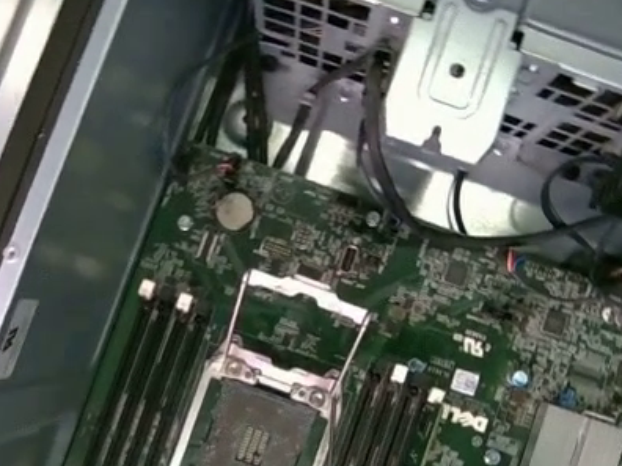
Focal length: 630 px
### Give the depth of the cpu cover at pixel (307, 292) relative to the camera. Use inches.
approx. 12.9 inches

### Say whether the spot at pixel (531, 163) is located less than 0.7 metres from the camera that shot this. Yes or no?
yes

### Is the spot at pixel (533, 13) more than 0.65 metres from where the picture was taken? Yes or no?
no

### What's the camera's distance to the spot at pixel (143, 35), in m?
approx. 0.246 metres

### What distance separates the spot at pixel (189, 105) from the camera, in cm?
approx. 33.8 centimetres

